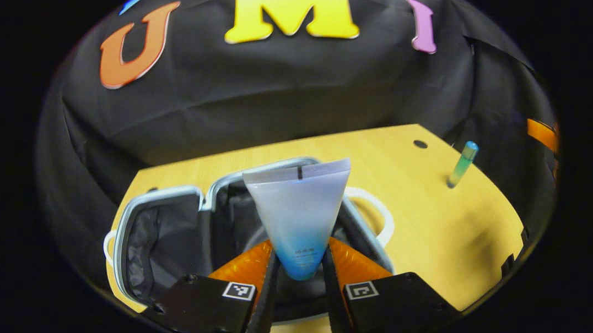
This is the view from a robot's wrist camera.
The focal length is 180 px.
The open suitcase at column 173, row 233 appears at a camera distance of 9in.
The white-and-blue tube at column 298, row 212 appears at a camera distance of 3in.
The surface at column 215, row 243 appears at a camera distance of 8in.
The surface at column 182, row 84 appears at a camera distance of 13in.
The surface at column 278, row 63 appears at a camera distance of 14in.
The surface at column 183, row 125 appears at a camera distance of 16in.
